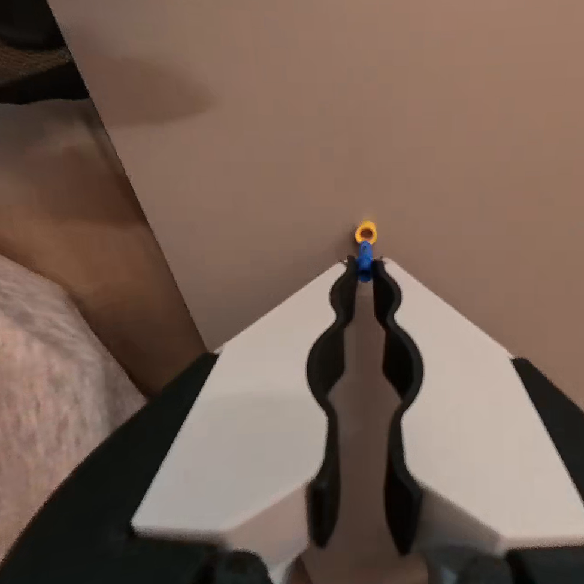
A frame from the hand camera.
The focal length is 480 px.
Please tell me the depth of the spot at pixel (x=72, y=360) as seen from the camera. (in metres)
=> about 0.212 m
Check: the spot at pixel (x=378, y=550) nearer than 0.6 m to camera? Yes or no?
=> yes
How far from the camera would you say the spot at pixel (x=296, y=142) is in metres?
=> about 0.168 m
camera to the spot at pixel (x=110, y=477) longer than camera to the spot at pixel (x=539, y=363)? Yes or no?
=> no
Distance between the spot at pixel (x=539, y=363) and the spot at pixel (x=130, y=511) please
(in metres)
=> about 0.165 m
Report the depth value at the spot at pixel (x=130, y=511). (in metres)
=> about 0.069 m
